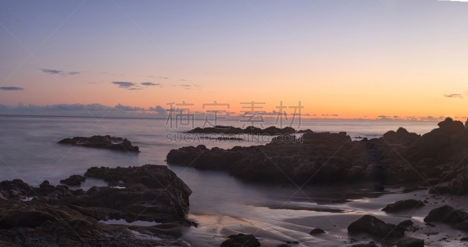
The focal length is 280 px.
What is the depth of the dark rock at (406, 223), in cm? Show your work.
Edge pixels: (397, 225), (413, 222)
True size ≈ 39.5 cm
Size in pixels = √((413 - 397)² + (225 - 222)²) = 16 px
Depth = focal length × true size / size in pixels = 280 × 39.5 / 16 = 691.2 cm
